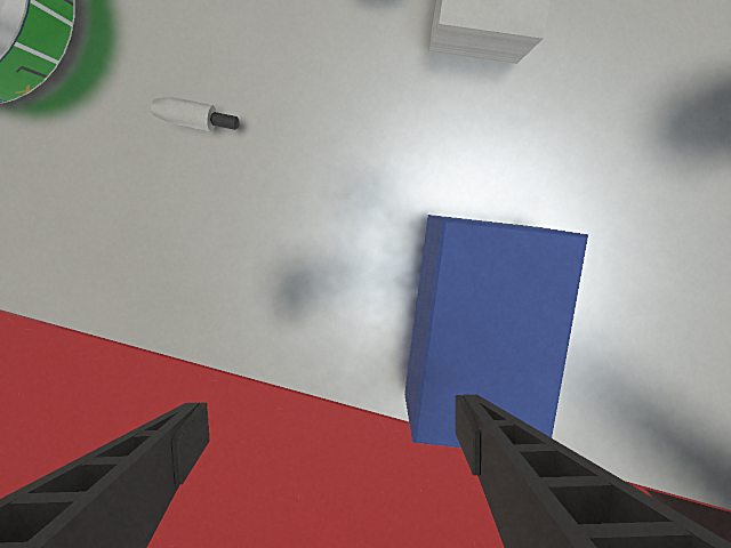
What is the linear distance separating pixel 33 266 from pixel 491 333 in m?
0.20

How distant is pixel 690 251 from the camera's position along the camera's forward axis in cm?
21.2

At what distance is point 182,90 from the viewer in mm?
205

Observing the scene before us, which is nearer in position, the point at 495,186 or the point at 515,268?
the point at 515,268

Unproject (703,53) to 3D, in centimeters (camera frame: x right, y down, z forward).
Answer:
(13.9, -9.1, 19.9)

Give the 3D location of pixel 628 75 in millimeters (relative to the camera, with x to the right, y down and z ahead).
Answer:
(110, -82, 201)

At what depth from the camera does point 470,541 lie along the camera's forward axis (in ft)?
3.45

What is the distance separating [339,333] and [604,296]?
119 mm

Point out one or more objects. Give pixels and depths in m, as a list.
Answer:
- plug (192, 114): 0.196 m
- block (491, 322): 0.170 m

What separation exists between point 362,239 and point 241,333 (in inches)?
2.76

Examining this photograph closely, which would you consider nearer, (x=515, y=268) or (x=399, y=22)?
(x=515, y=268)

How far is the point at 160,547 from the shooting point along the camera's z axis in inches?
41.94

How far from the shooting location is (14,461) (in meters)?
1.04

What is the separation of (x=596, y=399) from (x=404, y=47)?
0.18 m

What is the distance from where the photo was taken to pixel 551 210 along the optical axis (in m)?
0.21

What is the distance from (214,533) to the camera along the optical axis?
1058mm

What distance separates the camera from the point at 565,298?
168 millimetres
